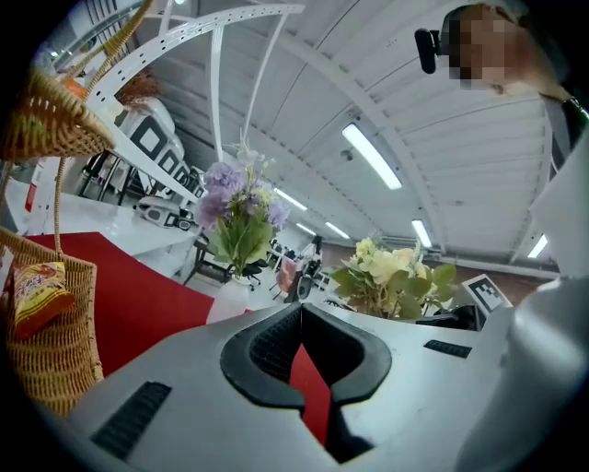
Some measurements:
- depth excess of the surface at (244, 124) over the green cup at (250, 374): green cup not found
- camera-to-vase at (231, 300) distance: 0.7 feet
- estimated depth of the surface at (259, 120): 7.1 feet
